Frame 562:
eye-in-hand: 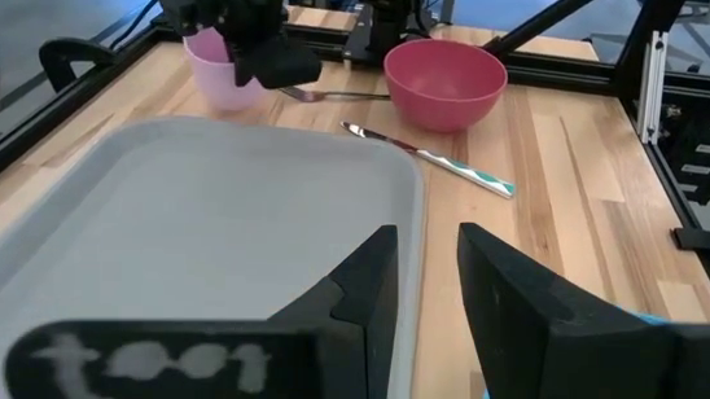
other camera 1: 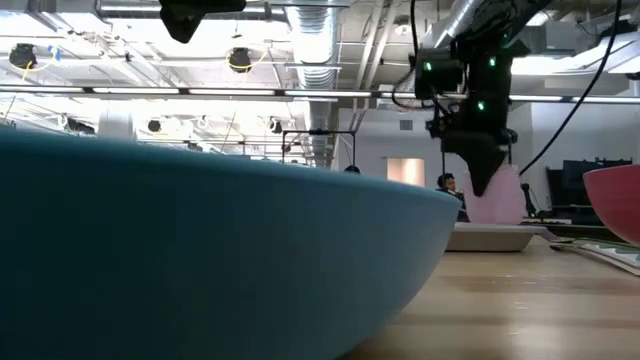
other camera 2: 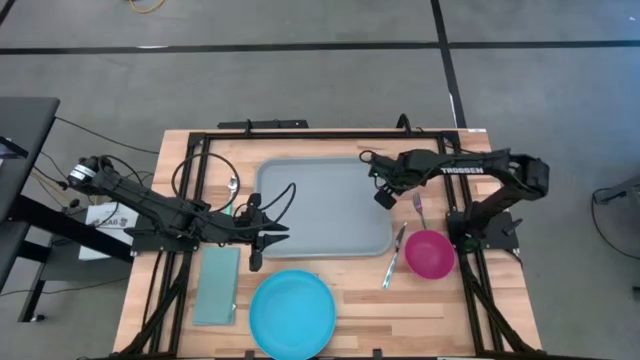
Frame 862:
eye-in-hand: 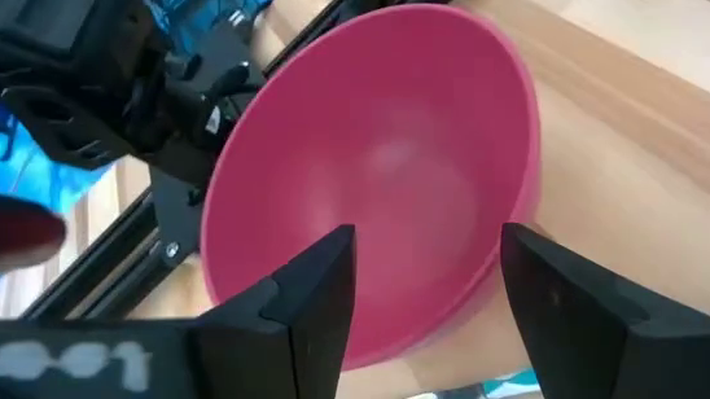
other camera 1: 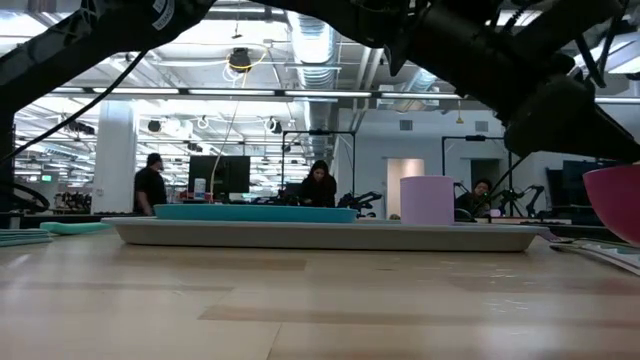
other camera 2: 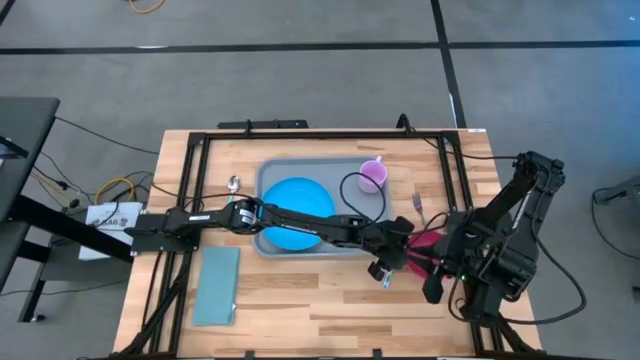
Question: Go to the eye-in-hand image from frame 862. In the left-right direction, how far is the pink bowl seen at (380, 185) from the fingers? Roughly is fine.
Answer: left: 2 centimeters

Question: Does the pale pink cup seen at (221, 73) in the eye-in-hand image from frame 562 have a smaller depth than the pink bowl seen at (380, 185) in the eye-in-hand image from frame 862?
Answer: nope

